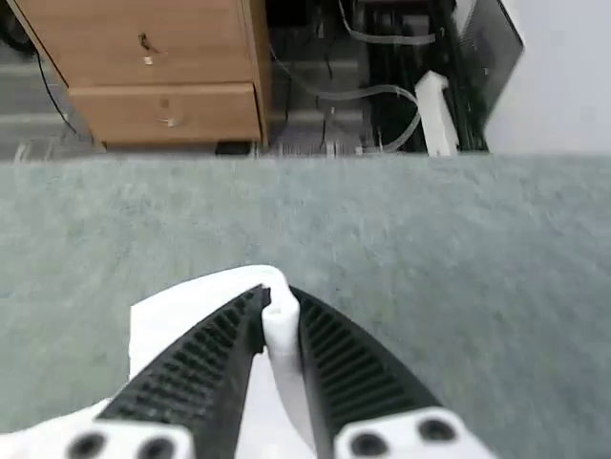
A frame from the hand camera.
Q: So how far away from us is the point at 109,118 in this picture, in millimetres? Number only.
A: 1168
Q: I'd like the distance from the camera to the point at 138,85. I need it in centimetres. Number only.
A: 108.7
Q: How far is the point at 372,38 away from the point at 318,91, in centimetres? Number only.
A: 24.8
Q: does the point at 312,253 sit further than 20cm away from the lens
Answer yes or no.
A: yes
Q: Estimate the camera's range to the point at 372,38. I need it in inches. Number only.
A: 54.7
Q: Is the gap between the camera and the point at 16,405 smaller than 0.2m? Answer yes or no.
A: no
